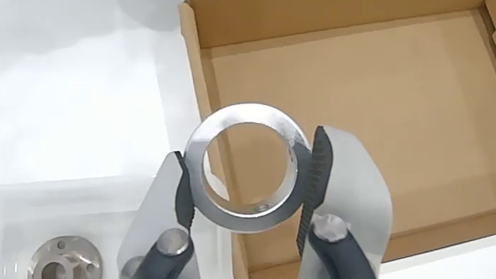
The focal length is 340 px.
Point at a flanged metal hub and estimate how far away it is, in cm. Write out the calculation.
Position in the image: (65, 272)
Endpoints: (27, 272), (101, 272)
Span in pixels = 101 - 27 = 74 px
Physical span ≈ 5.5 cm
Depth = focal length × physical span / span in pixels = 340 × 5.5 / 74 = 25.3 cm
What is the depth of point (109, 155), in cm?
29.3
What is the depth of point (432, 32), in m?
0.334
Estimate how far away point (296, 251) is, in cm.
28.3
